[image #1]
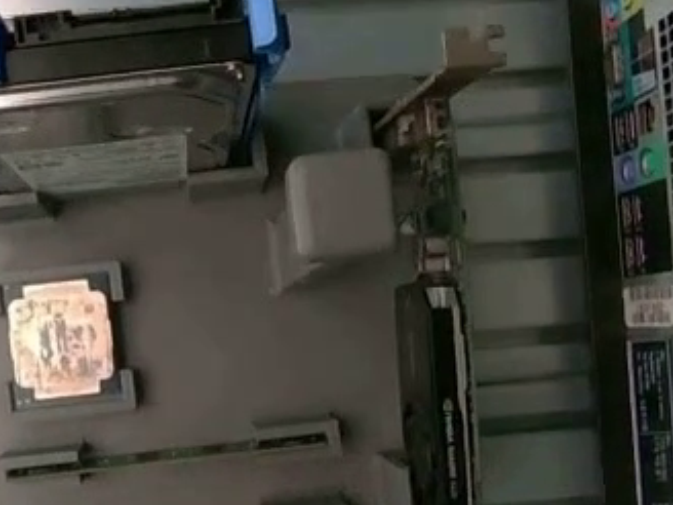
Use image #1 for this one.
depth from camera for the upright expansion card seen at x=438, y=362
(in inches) 11.7
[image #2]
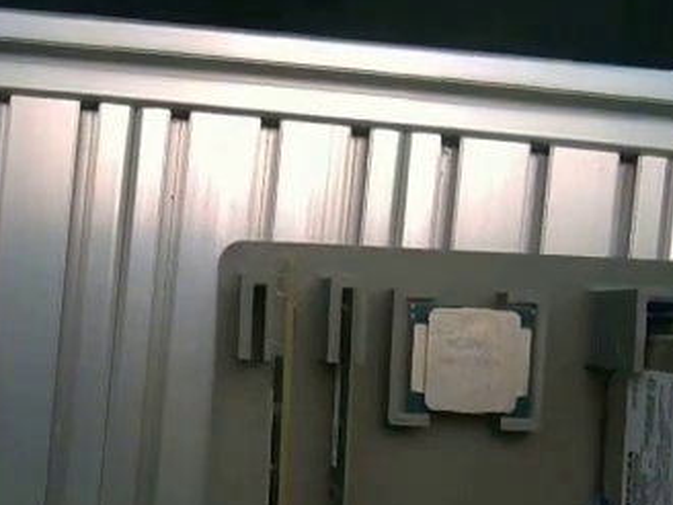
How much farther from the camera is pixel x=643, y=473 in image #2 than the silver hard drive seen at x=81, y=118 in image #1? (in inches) 3.9
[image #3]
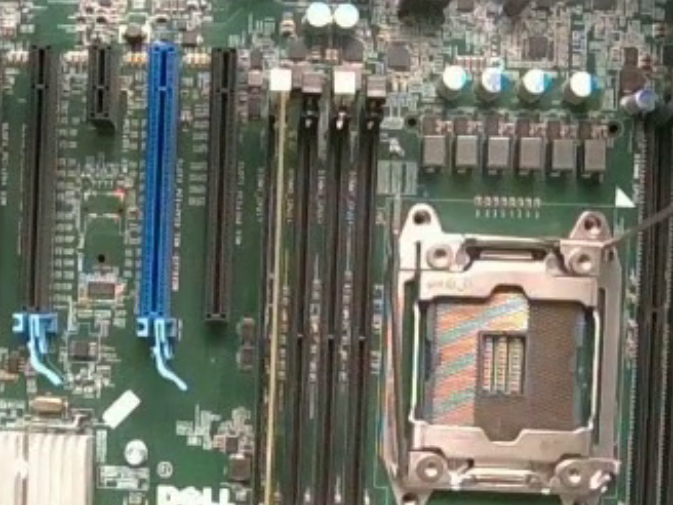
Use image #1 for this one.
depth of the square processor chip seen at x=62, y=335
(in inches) 13.0
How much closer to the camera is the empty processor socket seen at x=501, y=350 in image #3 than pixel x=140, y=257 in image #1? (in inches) 3.0
